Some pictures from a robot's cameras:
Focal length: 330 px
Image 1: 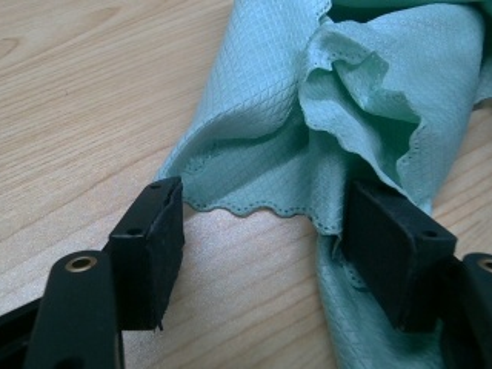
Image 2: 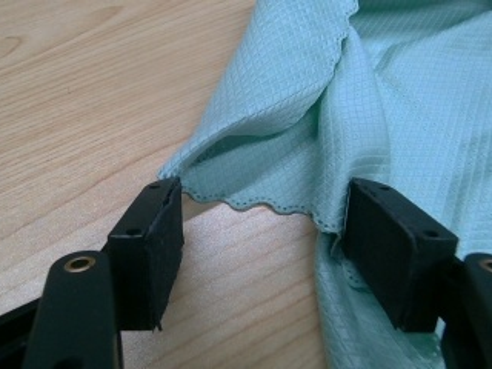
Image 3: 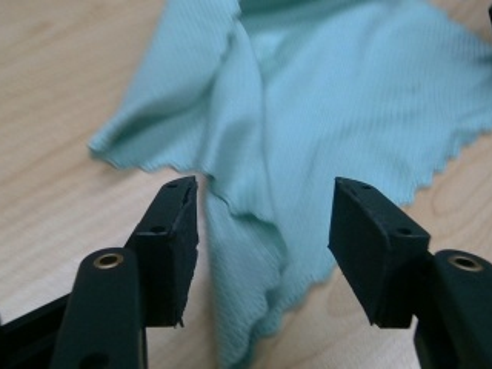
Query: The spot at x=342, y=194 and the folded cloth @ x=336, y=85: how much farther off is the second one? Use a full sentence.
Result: The range offset of the folded cloth @ x=336, y=85 beyond the spot at x=342, y=194 is 3.6 inches.
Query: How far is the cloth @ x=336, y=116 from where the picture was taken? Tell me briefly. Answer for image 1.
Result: The camera depth at the cloth @ x=336, y=116 is 3.6 inches.
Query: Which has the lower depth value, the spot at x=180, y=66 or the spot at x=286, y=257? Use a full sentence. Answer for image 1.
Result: Of the spot at x=180, y=66 and the spot at x=286, y=257, nearest the camera position is the spot at x=286, y=257.
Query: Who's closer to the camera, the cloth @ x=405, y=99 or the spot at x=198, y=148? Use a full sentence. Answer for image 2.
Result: Comparing how far the cloth @ x=405, y=99 and the spot at x=198, y=148 are from the camera, the nearer is the spot at x=198, y=148.
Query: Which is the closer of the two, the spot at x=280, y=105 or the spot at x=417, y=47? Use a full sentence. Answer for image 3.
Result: Looking at the spot at x=280, y=105 and the spot at x=417, y=47, the camera sits closer to the spot at x=280, y=105.
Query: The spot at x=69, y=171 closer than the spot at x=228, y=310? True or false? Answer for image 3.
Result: false
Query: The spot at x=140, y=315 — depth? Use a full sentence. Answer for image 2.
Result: Along the camera's viewing axis, the spot at x=140, y=315 is 2.7 inches out.
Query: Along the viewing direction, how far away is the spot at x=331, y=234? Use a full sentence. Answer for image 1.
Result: The spot at x=331, y=234 lies at roughly 3.6 inches from the camera.
